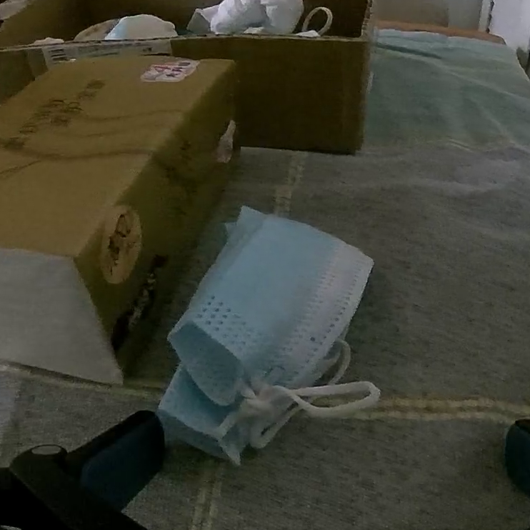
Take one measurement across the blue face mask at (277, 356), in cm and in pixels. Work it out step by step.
Physical size: about 6.9 cm
Endpoints: (244, 448), (322, 233)
Apparent size = sqrt((322 - 244)^2 + (448 - 233)^2) = 229 px
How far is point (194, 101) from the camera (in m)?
0.18
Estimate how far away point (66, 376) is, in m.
0.16
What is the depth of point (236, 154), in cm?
24.9
